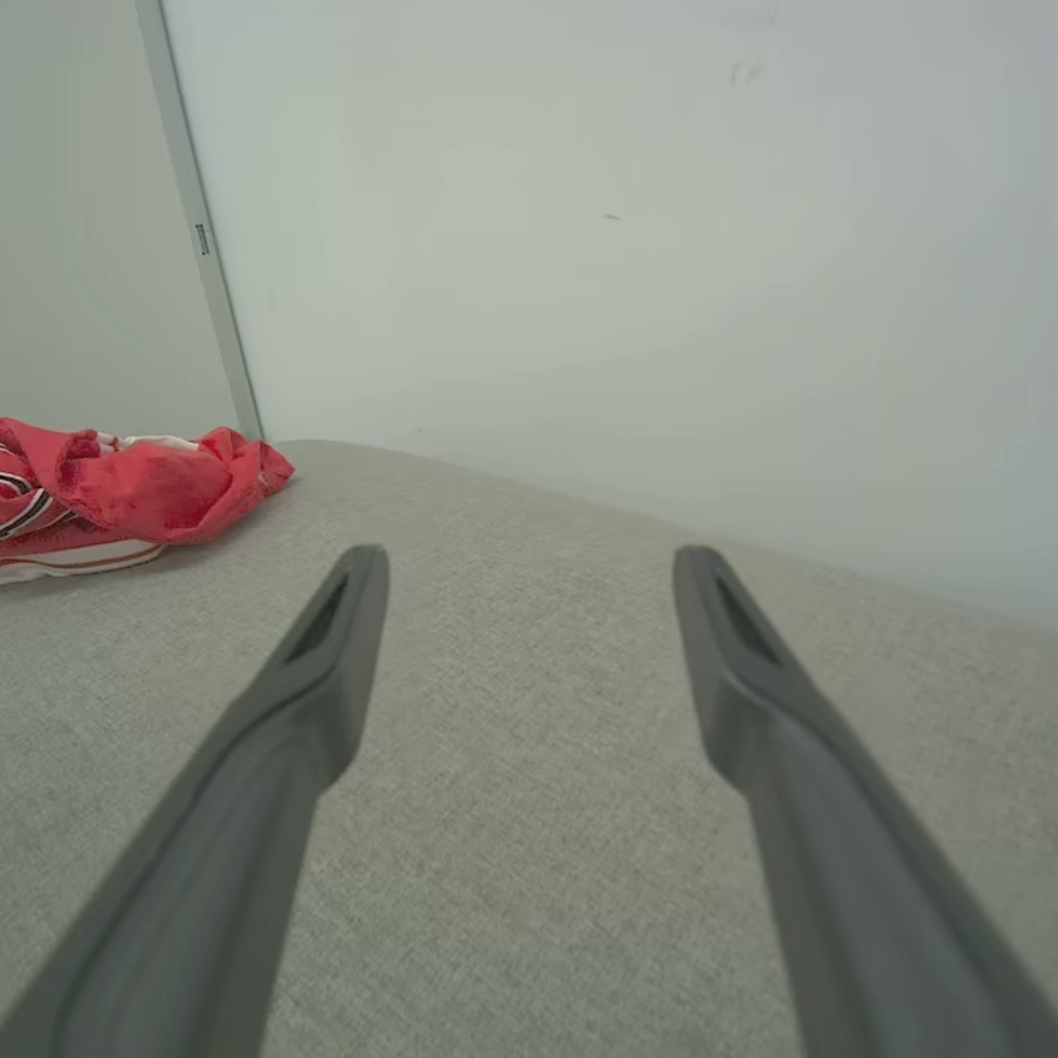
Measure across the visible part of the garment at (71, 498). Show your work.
True size ≈ 8.1 cm
Endpoints: (59, 431), (85, 575)
Apparent size = √((85 − 59)² + (575 − 431)²) = 146 px
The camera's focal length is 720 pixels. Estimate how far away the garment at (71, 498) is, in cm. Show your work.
Distance = focal length × true size / apparent size = 720 × 8.1 / 146 = 39.9 cm
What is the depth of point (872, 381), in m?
0.501
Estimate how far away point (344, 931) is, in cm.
20.4
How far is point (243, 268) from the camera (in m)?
0.931
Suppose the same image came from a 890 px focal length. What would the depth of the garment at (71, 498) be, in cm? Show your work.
Distance = focal length × true size / apparent size = 890 × 8.1 / 146 = 49.4 cm
